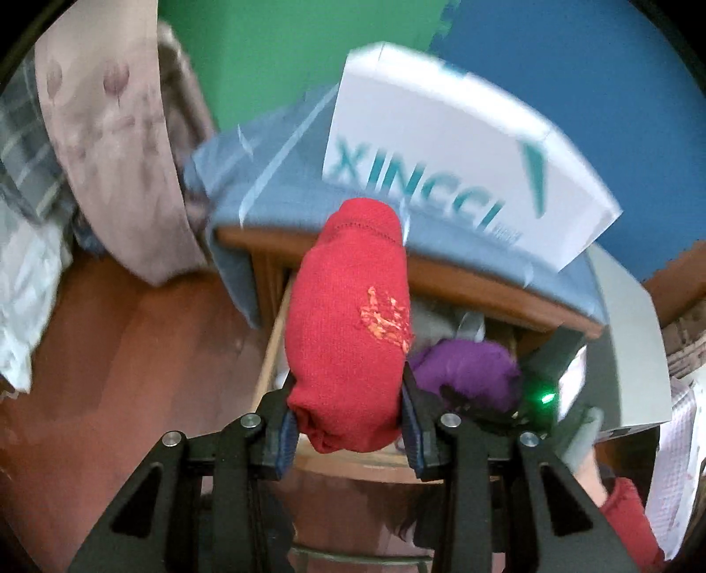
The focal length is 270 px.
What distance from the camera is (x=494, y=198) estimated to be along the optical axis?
0.199 meters

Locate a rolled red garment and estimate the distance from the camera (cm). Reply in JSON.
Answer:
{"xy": [349, 326], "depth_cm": 10.3}

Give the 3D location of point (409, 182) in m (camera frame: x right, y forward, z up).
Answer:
(0.048, 0.206, 0.096)

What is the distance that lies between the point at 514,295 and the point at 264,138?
18.24 inches

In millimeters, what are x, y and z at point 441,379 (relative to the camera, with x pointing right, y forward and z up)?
(98, 276, -87)

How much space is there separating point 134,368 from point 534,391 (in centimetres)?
78.9

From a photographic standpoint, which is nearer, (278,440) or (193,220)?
(278,440)

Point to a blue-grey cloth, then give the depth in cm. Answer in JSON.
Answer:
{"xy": [283, 176], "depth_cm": 22.5}

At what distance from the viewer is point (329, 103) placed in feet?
1.096

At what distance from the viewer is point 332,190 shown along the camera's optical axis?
22.4 centimetres

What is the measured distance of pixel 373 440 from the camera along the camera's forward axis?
98 millimetres

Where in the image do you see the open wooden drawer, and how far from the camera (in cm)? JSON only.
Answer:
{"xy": [274, 344], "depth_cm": 31.3}

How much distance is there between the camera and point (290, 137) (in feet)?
0.872

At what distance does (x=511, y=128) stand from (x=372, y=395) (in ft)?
0.660

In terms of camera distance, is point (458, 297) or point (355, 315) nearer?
point (355, 315)

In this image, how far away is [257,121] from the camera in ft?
1.520

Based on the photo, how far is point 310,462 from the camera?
21.0 cm

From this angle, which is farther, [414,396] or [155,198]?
[155,198]

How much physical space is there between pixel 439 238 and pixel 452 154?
0.069 m

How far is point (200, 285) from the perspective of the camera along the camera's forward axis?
669 mm

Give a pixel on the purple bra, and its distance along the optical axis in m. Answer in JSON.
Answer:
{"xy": [463, 370], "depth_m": 0.264}
